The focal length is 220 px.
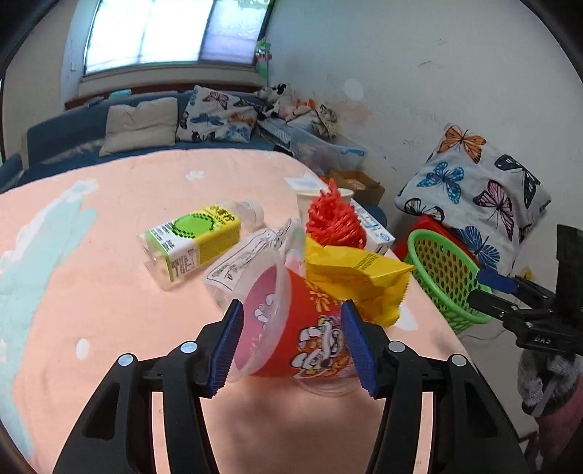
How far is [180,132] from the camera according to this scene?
1.360 m

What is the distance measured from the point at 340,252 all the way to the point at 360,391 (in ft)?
0.444

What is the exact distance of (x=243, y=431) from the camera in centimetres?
12.9

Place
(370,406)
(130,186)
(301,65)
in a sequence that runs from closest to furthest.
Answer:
1. (370,406)
2. (130,186)
3. (301,65)

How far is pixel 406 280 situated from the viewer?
171mm

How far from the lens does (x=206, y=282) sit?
8.50 inches

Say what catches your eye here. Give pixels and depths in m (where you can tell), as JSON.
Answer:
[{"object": "red cup", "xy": [310, 339], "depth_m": 0.118}, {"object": "pink blanket", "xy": [91, 292]}]

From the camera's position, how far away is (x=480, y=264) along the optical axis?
0.551 metres

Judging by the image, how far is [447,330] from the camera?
0.253 meters

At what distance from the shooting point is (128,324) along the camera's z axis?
16.5 centimetres

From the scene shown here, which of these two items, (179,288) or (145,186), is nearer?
(179,288)

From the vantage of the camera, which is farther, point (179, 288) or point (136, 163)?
point (136, 163)

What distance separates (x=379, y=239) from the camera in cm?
25.7

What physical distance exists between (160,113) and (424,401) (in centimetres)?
191.9

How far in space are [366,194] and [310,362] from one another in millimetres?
1088

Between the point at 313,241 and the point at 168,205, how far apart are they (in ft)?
0.819

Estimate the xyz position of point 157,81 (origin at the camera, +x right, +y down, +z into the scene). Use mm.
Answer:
(-1341, -1682, 1486)

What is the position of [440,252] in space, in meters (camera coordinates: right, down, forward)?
(0.394, 0.010, 0.497)
